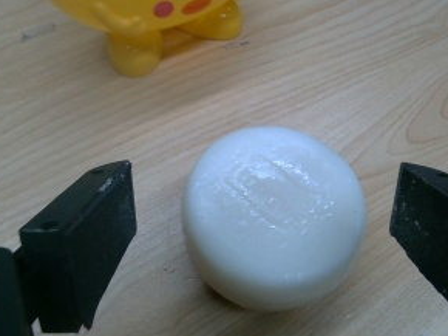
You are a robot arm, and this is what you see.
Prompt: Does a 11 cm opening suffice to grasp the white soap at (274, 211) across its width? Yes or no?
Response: yes

